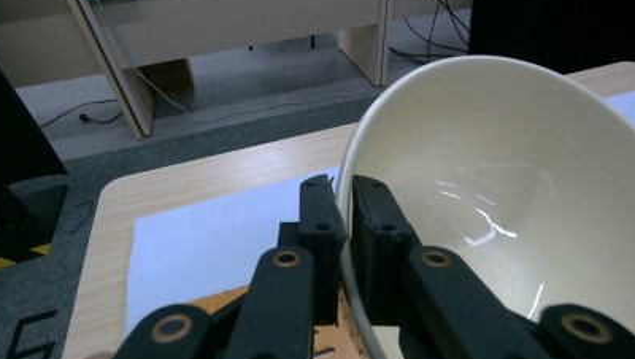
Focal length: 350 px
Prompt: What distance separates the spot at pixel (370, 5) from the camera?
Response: 154 centimeters

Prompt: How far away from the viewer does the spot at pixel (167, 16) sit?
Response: 131 centimeters

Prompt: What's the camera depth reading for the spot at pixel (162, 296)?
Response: 27 centimeters

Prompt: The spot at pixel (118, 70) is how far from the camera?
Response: 138 centimeters

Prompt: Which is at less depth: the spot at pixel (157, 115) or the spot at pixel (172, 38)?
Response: the spot at pixel (172, 38)

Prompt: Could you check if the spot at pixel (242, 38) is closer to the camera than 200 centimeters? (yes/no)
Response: yes

